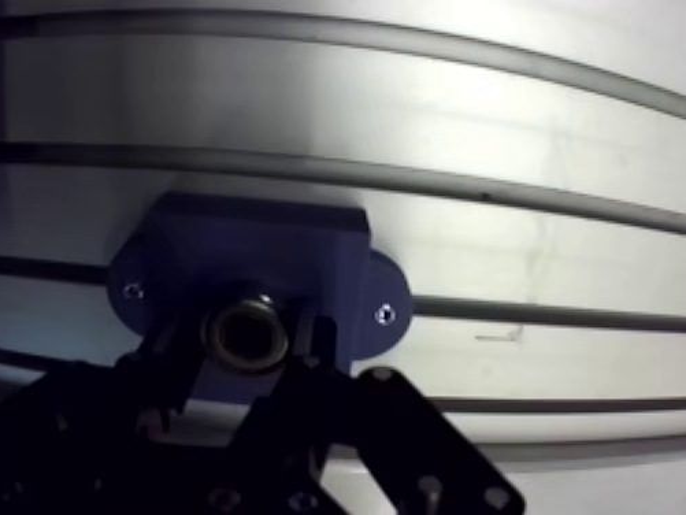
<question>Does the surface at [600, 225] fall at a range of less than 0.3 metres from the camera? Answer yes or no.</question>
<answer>yes</answer>
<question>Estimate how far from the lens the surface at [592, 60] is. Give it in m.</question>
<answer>0.170 metres</answer>
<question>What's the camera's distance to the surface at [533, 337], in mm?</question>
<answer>217 millimetres</answer>
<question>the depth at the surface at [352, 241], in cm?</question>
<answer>17.1 centimetres</answer>
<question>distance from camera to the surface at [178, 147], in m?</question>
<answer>0.181 metres</answer>
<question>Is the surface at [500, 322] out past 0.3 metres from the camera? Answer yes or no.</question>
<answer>no</answer>
